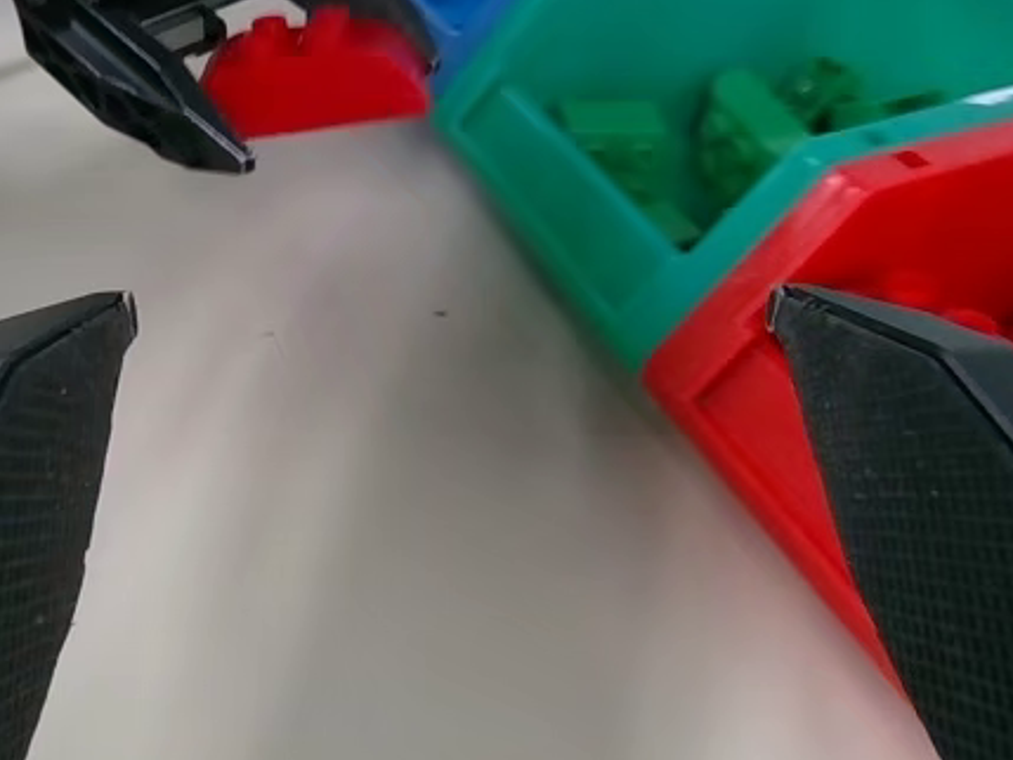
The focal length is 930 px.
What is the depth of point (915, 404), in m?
0.077
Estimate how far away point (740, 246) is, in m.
0.216
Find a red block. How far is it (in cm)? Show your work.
Position in the image: (338, 69)
Opposite edges: (307, 22), (322, 129)
Size in the image = √((322 - 307)² + (129 - 22)²) = 108 px
Physical size ≈ 2.9 cm
Distance from the camera = focal length · physical size / size in the image = 930 · 2.9 / 108 = 25.0 cm
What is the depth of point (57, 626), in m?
0.079
